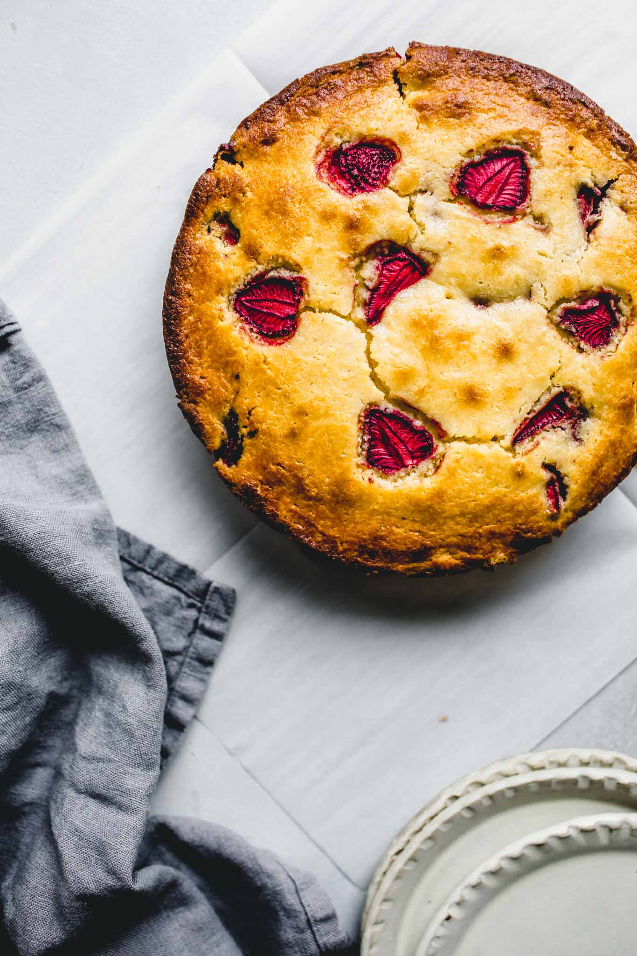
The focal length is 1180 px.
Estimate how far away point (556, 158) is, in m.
0.517
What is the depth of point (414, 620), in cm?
57.1
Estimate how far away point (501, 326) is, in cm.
51.6
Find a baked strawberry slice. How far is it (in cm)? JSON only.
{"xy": [359, 165], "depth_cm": 52.1}
